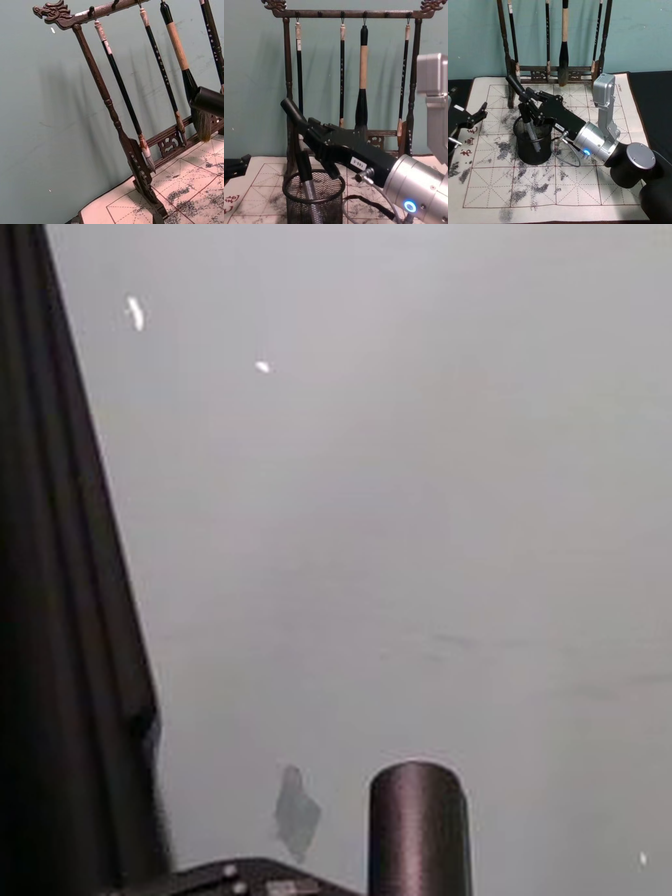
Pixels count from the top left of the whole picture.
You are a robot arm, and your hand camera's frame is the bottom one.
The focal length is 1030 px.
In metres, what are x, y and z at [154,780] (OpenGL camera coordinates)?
(-0.164, -0.200, -0.921)

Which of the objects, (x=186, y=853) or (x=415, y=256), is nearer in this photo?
(x=415, y=256)

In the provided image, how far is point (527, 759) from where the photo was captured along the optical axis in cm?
55.1

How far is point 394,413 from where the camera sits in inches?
24.20

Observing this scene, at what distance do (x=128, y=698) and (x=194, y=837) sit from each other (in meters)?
0.135

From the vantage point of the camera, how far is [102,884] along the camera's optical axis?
2.838 feet

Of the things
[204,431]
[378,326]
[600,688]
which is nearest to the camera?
[600,688]

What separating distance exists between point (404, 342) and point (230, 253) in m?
0.187

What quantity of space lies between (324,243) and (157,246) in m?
0.201

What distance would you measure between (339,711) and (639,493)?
289mm

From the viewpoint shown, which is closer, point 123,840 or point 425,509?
point 425,509

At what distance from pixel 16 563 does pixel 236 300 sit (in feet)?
0.995

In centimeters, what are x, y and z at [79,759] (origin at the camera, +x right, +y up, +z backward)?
(-21.6, -16.8, -85.8)

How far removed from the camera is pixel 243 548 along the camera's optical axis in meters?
0.761

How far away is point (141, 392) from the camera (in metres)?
0.848

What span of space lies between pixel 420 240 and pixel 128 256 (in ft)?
1.094

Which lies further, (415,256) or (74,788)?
(74,788)

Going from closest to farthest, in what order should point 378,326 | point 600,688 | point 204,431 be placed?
1. point 600,688
2. point 378,326
3. point 204,431

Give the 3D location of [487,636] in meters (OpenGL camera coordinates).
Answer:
(0.085, -0.043, -0.564)

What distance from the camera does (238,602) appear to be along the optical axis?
77.8 centimetres

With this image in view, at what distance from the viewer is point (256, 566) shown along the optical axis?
75.1 cm

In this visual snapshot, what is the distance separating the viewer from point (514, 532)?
545 millimetres

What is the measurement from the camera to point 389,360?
612 mm
